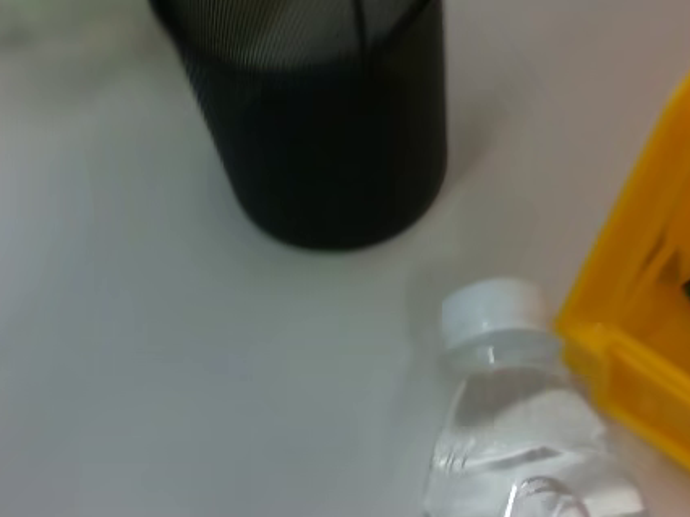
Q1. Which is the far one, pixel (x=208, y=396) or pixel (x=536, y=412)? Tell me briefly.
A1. Between pixel (x=208, y=396) and pixel (x=536, y=412), the object deeper in the scene is pixel (x=208, y=396).

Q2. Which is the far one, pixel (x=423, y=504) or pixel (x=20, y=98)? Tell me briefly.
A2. Between pixel (x=423, y=504) and pixel (x=20, y=98), the object deeper in the scene is pixel (x=20, y=98).

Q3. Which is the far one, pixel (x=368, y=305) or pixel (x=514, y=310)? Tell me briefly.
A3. Between pixel (x=368, y=305) and pixel (x=514, y=310), the object deeper in the scene is pixel (x=368, y=305).

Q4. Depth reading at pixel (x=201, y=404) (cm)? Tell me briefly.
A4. Pixel (x=201, y=404) has a depth from the camera of 32 centimeters.

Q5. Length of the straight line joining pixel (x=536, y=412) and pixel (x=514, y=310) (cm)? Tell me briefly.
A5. The estimated distance from pixel (x=514, y=310) to pixel (x=536, y=412) is 3 centimeters.

